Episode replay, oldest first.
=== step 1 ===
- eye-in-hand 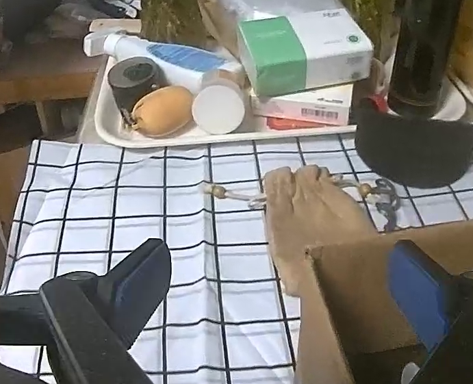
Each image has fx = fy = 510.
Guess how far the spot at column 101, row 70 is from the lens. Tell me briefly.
Around 64.1 cm.

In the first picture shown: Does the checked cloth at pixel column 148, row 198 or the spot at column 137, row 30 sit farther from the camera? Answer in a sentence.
The spot at column 137, row 30 is further away.

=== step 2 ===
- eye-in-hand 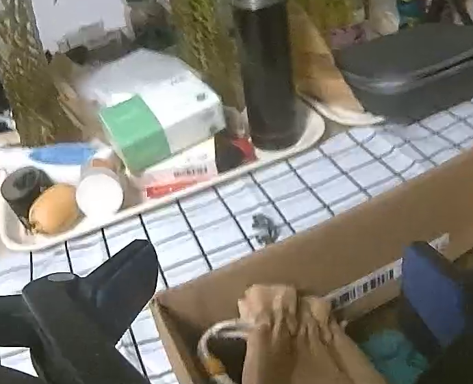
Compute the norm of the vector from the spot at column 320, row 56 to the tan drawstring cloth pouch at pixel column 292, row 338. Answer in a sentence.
That's roughly 45.6 cm.

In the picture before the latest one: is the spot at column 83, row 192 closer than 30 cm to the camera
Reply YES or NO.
NO

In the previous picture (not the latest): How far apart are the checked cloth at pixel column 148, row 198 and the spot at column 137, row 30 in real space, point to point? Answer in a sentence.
My estimate is 33.8 cm.

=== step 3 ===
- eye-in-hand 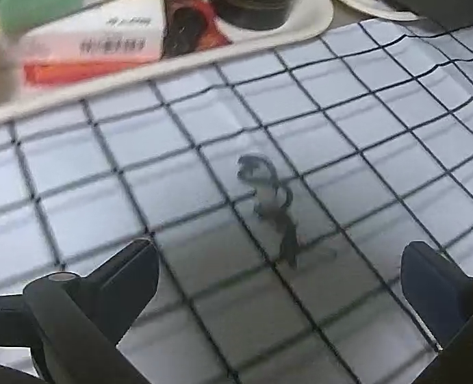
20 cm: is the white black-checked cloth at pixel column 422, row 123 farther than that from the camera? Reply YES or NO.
YES

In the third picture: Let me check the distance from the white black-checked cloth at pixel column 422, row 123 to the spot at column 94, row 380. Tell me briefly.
Roughly 31.3 cm.

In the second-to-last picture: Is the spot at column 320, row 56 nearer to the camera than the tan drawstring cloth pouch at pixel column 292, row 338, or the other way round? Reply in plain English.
Closer: the tan drawstring cloth pouch at pixel column 292, row 338

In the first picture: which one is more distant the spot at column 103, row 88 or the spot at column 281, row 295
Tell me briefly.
The spot at column 103, row 88, I'd say.

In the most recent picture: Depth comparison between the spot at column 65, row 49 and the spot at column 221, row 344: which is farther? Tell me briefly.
The spot at column 65, row 49.

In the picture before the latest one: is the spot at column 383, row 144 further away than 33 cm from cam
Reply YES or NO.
YES

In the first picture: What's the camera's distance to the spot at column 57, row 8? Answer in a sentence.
The spot at column 57, row 8 sits about 81.9 cm away.

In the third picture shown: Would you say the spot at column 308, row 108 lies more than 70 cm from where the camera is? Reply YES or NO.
NO

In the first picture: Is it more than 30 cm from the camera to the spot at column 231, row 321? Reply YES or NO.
YES

